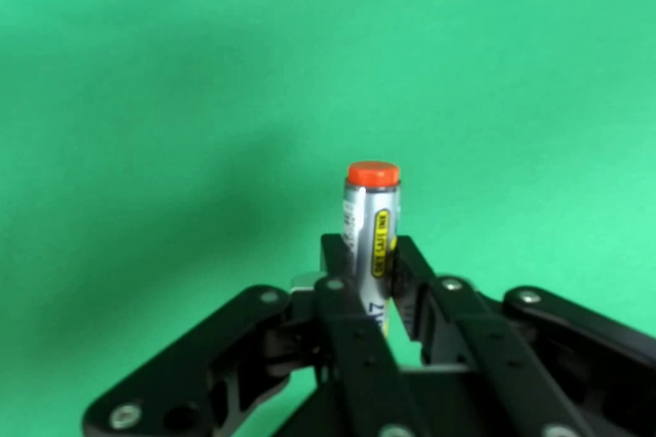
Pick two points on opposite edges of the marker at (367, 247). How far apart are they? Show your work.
True size ≈ 1.6 cm
Edges: (347, 247), (393, 247)
Size in the image = 393 - 347 = 46 px
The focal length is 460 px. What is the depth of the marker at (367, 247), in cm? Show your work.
Depth = focal length × true size / size in the image = 460 × 1.6 / 46 = 16.0 cm
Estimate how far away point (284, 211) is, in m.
0.27
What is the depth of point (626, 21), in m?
0.27
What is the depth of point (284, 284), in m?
0.28
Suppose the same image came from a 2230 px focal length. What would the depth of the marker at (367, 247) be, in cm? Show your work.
Depth = focal length × true size / size in the image = 2230 × 1.6 / 46 = 77.6 cm
